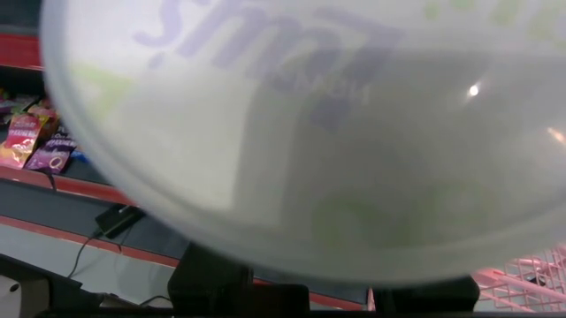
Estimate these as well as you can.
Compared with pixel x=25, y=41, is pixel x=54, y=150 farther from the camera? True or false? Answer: true
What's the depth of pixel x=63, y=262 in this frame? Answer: 109.6cm
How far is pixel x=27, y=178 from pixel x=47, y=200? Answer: 43.7cm
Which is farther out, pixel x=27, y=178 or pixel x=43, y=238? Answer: pixel x=43, y=238
